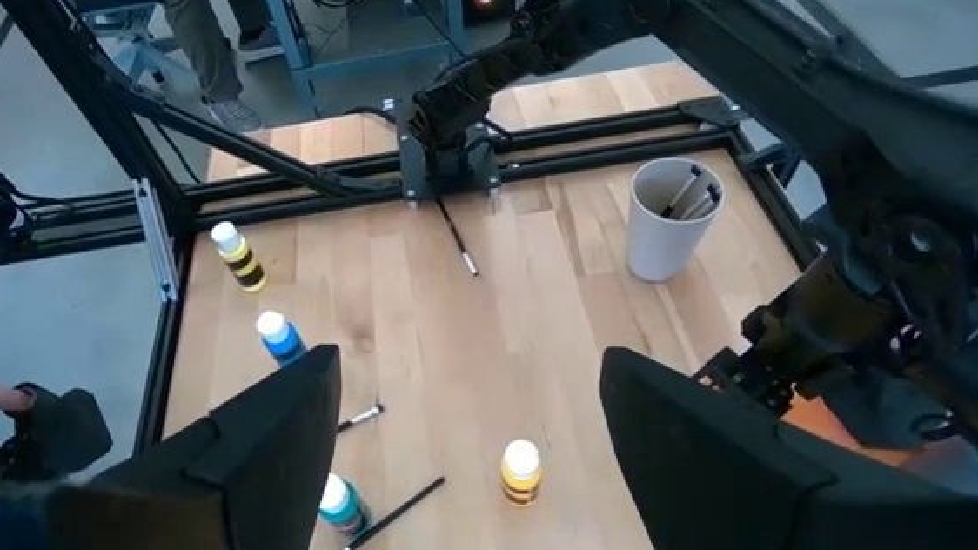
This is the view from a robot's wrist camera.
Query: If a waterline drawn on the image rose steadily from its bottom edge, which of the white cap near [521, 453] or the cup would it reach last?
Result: The cup.
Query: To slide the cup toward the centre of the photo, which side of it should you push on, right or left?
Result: Right.
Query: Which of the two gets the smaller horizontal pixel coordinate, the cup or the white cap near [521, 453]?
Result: The white cap.
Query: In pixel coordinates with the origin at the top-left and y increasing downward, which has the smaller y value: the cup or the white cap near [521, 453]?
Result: The cup.
